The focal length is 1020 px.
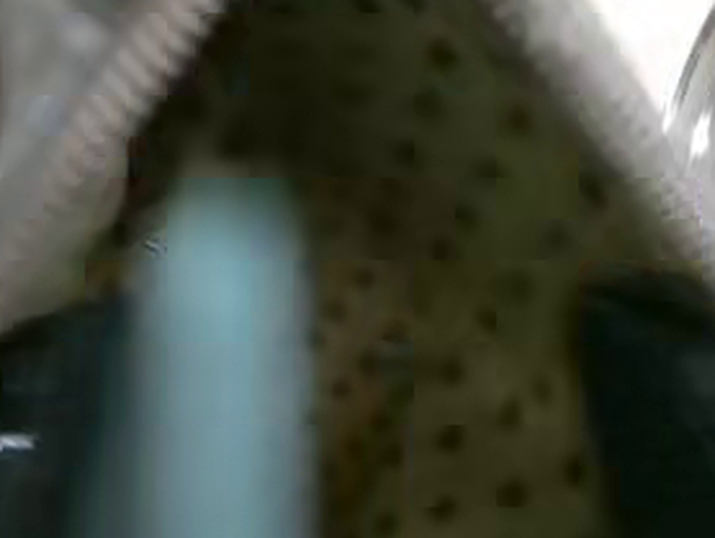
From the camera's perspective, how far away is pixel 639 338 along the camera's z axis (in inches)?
3.48

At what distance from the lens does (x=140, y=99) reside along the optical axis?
74mm

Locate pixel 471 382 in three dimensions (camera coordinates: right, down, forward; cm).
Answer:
(1.3, 1.3, 12.5)

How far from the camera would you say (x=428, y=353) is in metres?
0.130

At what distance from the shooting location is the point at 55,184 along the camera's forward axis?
0.246 ft

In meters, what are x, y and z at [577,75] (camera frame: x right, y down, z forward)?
(0.017, -0.015, 0.082)

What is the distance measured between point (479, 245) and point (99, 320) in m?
0.051

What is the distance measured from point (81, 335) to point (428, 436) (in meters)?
0.058

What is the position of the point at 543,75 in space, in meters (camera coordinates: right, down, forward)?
(0.015, -0.016, 0.085)

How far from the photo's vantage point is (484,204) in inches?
4.45

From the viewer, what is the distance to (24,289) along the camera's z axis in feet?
0.253

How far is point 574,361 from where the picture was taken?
10.8 centimetres

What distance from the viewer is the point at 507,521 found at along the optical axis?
11.6 centimetres

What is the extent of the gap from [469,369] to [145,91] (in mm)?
64

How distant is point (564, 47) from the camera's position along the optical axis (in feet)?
0.259
